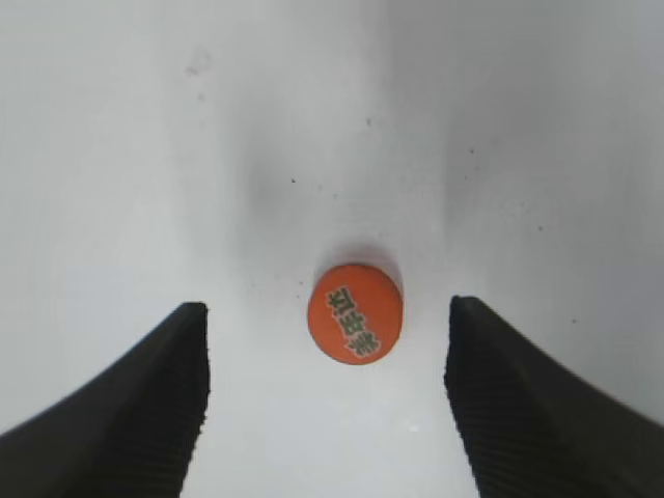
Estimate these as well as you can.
Operator: Please estimate how far the cap @ x=355, y=312 lies ahead of the gripper tips along its pointing axis. In millimetres, please.
Robot: 14 millimetres
Operator: The cap @ x=355, y=312, left or right of the fingertips, and how much? In millimetres, please.
Robot: 7 millimetres to the right
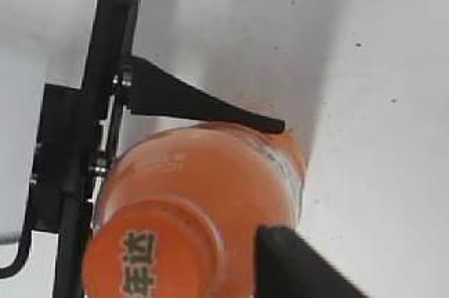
Operator: Please estimate how far the cap @ x=145, y=275 lies ahead of the gripper tips along its pointing axis. In millimetres, please.
Robot: 22 millimetres
Operator: The cap @ x=145, y=275, left or right of the fingertips, and how much? In millimetres, please.
Robot: 6 millimetres to the right
